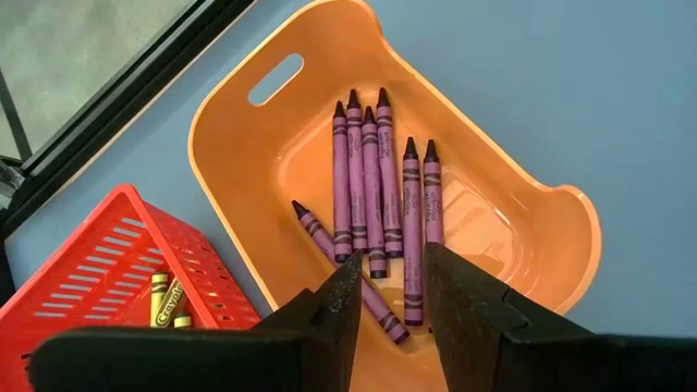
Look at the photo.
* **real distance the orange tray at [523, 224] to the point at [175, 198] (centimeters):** 21.0
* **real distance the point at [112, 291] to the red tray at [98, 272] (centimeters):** 1.9
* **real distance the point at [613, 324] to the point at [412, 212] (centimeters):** 9.6
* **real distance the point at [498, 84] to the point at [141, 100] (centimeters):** 24.6
